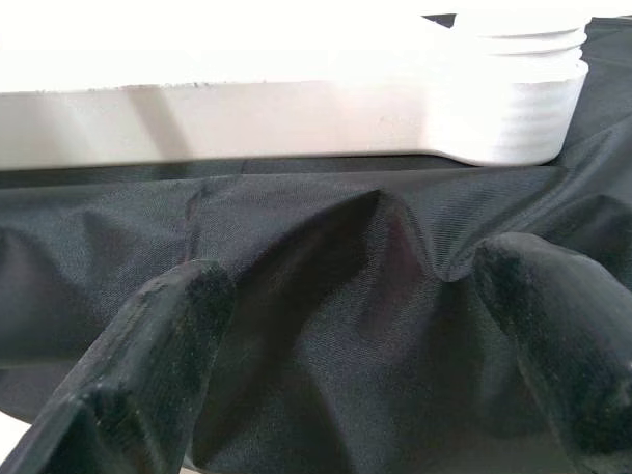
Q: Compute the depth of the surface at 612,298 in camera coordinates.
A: 67 mm
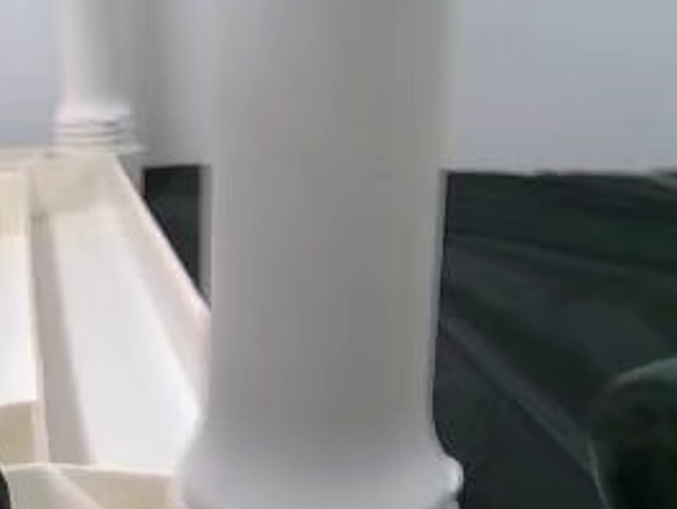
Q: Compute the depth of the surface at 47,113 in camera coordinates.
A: 692 mm
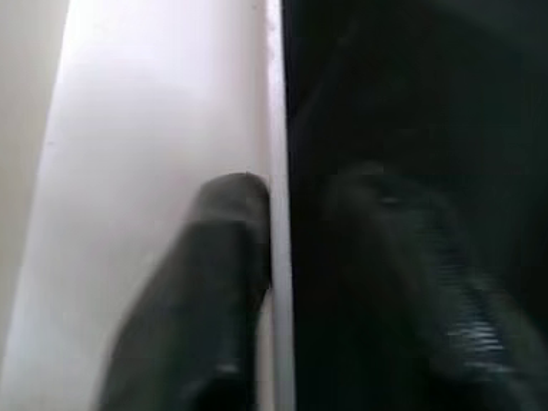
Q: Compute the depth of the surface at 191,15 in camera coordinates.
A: 159 mm
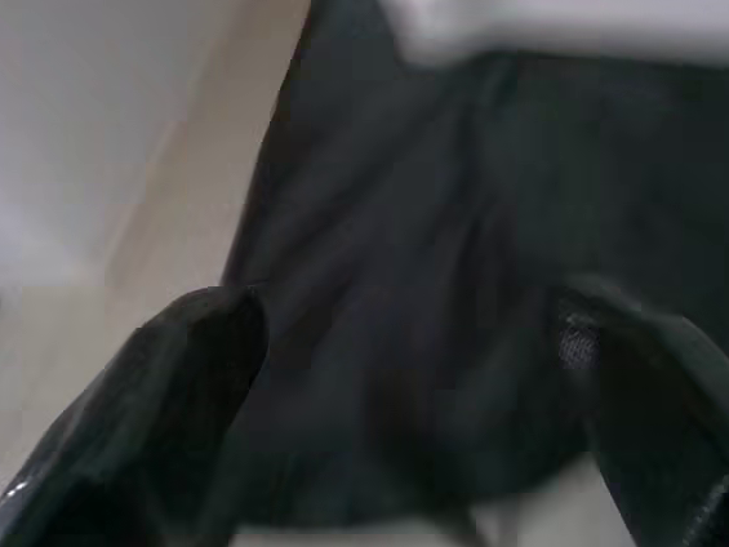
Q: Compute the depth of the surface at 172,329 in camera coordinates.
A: 71 mm
